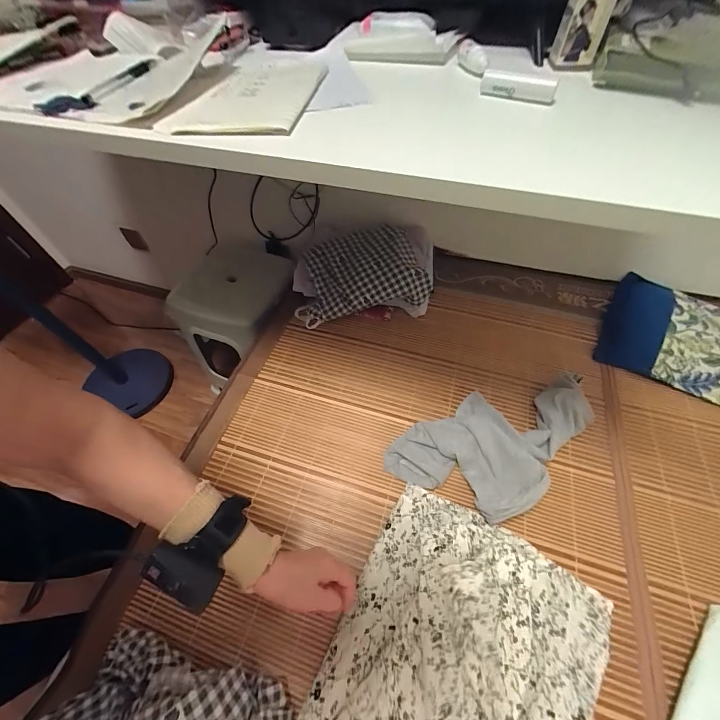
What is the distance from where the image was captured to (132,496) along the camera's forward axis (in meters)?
0.304

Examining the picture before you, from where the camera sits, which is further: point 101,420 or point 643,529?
point 643,529

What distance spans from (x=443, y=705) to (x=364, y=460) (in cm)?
30.3

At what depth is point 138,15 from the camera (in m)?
0.422

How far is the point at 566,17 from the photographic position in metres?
0.354

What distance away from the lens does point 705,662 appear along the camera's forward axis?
0.388 metres

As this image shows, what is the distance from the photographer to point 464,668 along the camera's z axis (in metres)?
0.374

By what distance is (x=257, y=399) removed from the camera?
626 millimetres

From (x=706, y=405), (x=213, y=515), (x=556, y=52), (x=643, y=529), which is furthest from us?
(x=706, y=405)

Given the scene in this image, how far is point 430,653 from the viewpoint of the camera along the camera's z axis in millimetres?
380

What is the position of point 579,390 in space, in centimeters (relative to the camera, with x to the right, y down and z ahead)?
(38.5, 5.4, 55.5)

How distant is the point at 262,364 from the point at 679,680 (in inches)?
30.31

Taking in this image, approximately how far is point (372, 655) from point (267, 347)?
547 mm

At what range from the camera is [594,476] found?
537 millimetres

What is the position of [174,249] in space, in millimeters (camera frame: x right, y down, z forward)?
(-640, -380, 1091)

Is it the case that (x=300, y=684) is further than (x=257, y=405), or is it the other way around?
(x=257, y=405)

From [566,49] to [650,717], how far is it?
792 millimetres

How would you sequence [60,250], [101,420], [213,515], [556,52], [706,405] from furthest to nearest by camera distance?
[60,250] → [706,405] → [556,52] → [213,515] → [101,420]

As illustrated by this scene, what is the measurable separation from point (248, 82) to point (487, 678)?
72.9 centimetres

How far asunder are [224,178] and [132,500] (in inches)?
30.09

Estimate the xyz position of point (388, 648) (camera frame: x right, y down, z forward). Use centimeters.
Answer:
(3.6, 35.8, 39.3)

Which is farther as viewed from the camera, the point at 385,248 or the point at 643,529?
the point at 385,248

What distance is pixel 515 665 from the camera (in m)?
0.379
